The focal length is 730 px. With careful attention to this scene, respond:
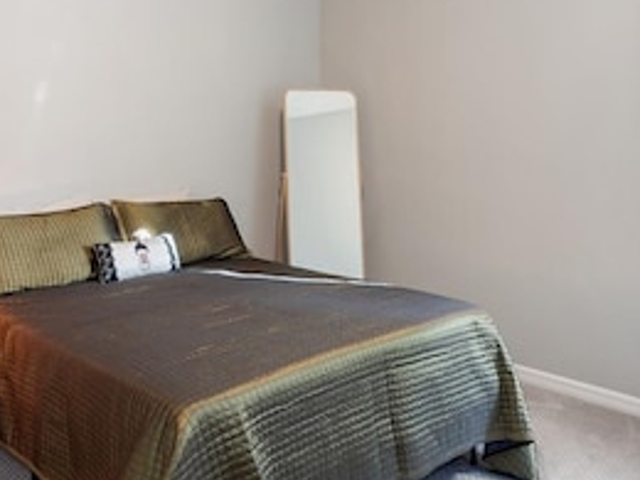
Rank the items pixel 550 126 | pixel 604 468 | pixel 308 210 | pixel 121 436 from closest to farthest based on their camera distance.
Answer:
pixel 121 436, pixel 604 468, pixel 550 126, pixel 308 210

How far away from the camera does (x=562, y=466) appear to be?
289 cm

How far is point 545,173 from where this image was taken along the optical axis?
3.52 metres

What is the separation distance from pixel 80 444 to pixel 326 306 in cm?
96

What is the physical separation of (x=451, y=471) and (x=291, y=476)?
3.13 feet

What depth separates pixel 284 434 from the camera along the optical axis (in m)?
2.10

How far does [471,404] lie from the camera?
261cm

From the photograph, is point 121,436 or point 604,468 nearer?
point 121,436

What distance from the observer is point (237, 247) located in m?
3.78

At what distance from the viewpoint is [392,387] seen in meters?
2.38

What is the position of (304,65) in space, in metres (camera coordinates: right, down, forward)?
(-0.10, -1.12, 4.49)

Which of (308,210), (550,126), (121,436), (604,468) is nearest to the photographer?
(121,436)

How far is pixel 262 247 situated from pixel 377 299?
1.68 meters

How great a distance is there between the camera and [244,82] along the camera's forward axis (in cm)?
417

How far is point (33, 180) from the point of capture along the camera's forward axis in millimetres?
3370

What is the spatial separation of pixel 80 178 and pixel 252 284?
43.5 inches

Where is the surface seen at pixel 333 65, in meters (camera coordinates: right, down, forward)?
(0.08, -1.12, 4.49)

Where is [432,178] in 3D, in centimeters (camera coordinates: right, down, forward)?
(62, -36, 402)

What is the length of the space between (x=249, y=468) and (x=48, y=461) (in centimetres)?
77

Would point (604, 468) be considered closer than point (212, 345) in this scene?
No

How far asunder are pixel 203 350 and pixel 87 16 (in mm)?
2019

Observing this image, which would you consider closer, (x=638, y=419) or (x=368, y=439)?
(x=368, y=439)

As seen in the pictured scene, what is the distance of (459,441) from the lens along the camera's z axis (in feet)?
8.49
